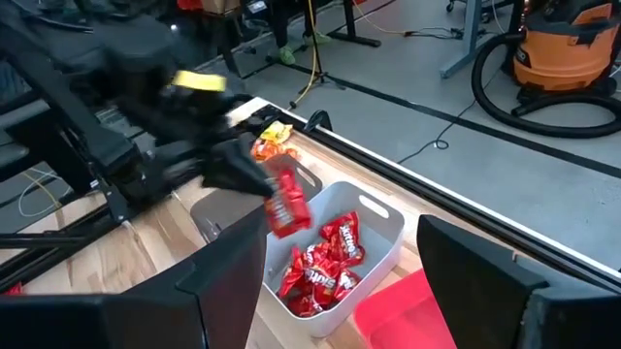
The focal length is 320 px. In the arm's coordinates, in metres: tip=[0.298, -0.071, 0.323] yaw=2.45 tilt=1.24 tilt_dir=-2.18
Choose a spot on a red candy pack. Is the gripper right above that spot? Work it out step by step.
Red candy pack: at (340, 232)
Where the gripper would land: below the picture
Offset right in the picture ≈ -0.044 m
Offset up in the picture ≈ 0.249 m
Picture right, in the arm's axes = (cos(yaw), sin(yaw)) = (cos(2.45), sin(2.45)) = (-0.770, 0.638)
Picture up, in the arm's axes = (-sin(yaw), cos(yaw)) = (-0.638, -0.770)
Move = offset right * picture right + offset up * picture up = -0.044 * (-0.770, 0.638) + 0.249 * (-0.638, -0.770) = (-0.125, -0.220) m
Target = tip + move = (0.298, -0.071) + (-0.125, -0.220) = (0.173, -0.291) m
Length of the move = sqrt((-0.125)^2 + (-0.220)^2) = 0.253 m
Lined up (within 0.02 m)? 0.253 >= 0.02, so no
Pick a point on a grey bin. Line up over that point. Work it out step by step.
Grey bin: at (342, 199)
Where the gripper would land: below the picture
Offset right in the picture ≈ -0.034 m
Offset up in the picture ≈ 0.293 m
Picture right, in the arm's axes = (cos(yaw), sin(yaw)) = (cos(2.45), sin(2.45)) = (-0.770, 0.638)
Picture up, in the arm's axes = (-sin(yaw), cos(yaw)) = (-0.638, -0.770)
Move = offset right * picture right + offset up * picture up = -0.034 * (-0.770, 0.638) + 0.293 * (-0.638, -0.770) = (-0.161, -0.247) m
Target = tip + move = (0.298, -0.071) + (-0.161, -0.247) = (0.137, -0.318) m
Length of the move = sqrt((-0.161)^2 + (-0.247)^2) = 0.295 m
Already lined up (within 0.02 m)? 0.295 >= 0.02, so no
